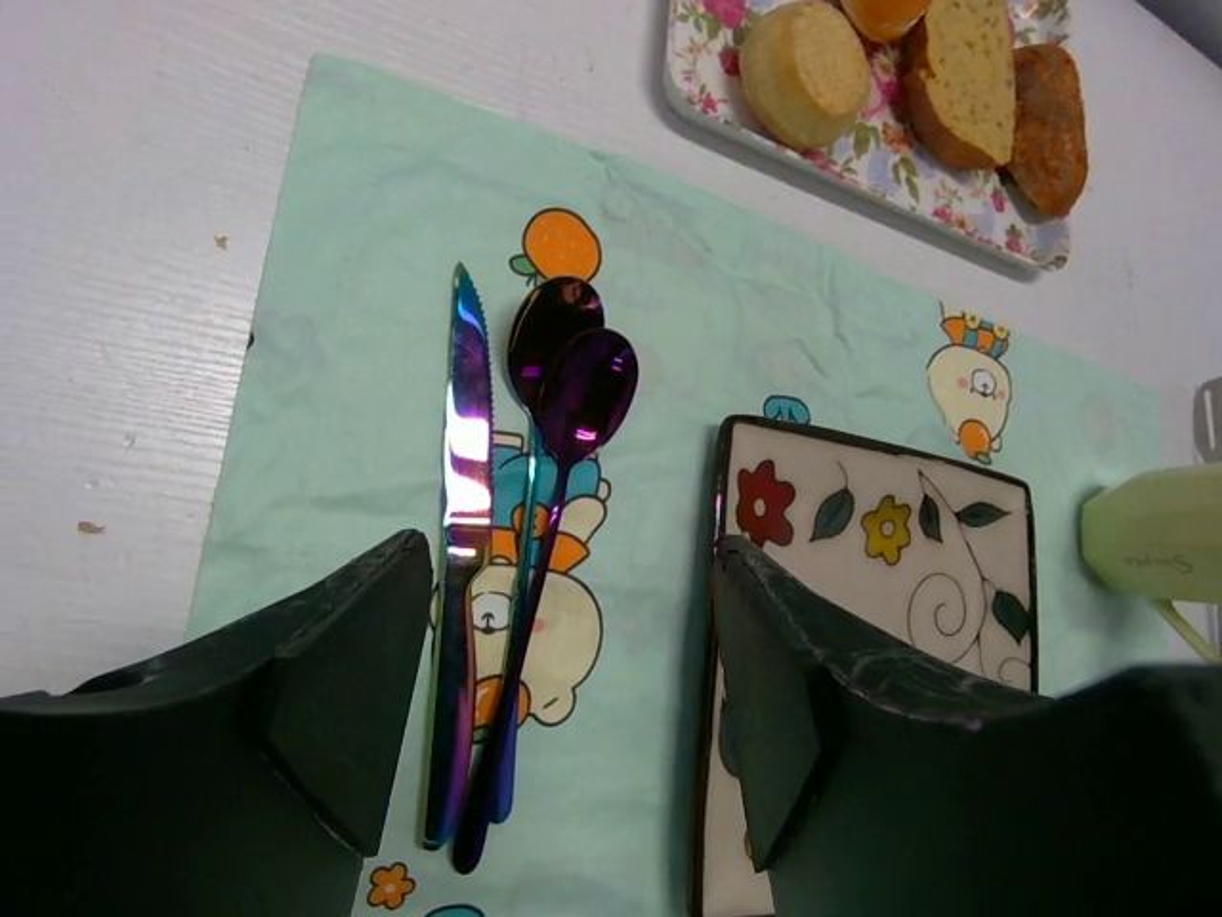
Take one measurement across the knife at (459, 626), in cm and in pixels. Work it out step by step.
True size ~ 20.5 cm
Opposite edges: (449, 838), (477, 291)
Apparent size = sqrt((477 - 449)**2 + (838 - 291)**2) = 548 px
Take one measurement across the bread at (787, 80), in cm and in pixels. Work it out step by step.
True size ~ 6.0 cm
Opposite edges: (745, 95), (864, 55)
Apparent size = sqrt((864 - 745)**2 + (95 - 55)**2) = 126 px
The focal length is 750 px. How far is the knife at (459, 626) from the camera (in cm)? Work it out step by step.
Depth = focal length * true size / apparent size = 750 * 20.5 / 548 = 28.1 cm
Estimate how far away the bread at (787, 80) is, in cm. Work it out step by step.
Depth = focal length * true size / apparent size = 750 * 6.0 / 126 = 35.7 cm
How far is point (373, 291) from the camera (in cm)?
27.9
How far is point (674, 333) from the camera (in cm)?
33.7
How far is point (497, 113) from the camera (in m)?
0.31
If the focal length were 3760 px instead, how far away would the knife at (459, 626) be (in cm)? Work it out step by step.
Depth = focal length * true size / apparent size = 3760 * 20.5 / 548 = 140.7 cm
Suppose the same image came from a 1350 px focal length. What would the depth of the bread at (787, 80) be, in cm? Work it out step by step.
Depth = focal length * true size / apparent size = 1350 * 6.0 / 126 = 64.3 cm
